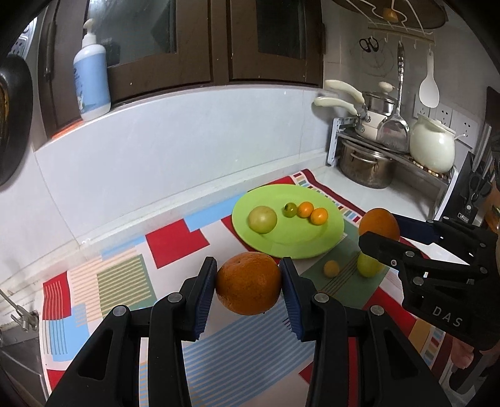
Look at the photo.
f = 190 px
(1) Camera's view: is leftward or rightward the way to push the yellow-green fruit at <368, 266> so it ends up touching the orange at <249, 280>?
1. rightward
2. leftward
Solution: 2
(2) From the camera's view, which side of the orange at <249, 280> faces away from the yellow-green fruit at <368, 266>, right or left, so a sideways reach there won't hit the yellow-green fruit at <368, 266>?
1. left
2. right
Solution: 1
